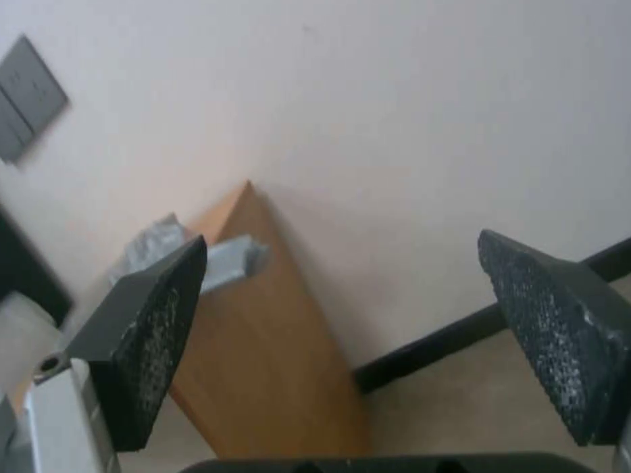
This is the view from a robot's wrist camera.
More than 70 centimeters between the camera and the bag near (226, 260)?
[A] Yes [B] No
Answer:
[B]
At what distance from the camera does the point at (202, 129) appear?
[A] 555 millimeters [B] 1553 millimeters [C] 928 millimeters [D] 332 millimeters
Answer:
[A]
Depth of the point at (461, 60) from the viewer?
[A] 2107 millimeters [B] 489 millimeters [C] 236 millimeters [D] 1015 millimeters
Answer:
[B]
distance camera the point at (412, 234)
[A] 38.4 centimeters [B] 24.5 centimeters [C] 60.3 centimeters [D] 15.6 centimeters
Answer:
[C]
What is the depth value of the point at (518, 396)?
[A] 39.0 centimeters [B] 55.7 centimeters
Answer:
[B]
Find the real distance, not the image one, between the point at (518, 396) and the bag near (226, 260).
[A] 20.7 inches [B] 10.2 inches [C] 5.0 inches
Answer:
[A]
